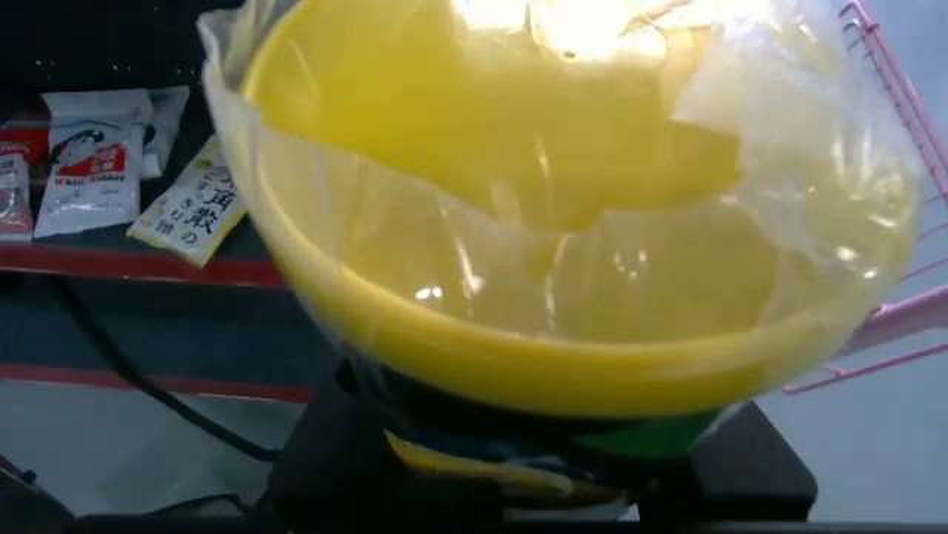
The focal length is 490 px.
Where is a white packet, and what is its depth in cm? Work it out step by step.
Position in the image: (99, 119)
Edges: (51, 161), (140, 167)
Apparent size = sqrt((140 - 51)^2 + (167 - 161)^2) = 89 px
Real size ≈ 12.0 cm
Distance = focal length * real size / apparent size = 490 * 12.0 / 89 = 66.1 cm
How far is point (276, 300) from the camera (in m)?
1.045
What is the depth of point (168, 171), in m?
0.712
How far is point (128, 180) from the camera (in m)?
0.674
